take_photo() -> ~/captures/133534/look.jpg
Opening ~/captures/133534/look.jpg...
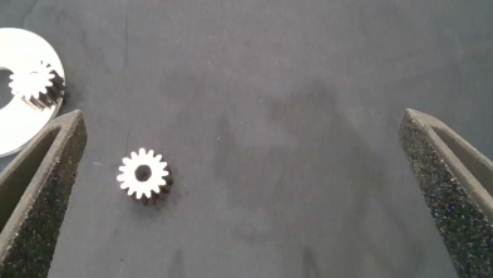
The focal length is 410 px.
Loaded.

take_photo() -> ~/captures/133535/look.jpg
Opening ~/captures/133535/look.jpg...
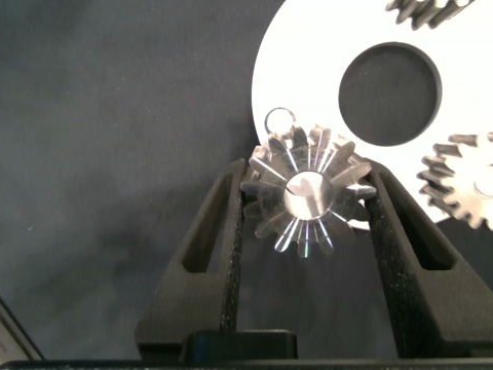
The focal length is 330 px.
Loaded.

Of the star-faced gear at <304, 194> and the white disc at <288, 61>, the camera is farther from the white disc.
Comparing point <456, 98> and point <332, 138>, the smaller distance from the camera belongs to point <332, 138>.
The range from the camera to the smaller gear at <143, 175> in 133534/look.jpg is 13.5 in.
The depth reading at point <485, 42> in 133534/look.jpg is 15.9 in.
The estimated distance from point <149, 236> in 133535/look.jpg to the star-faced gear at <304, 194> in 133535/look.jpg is 5.2 in.
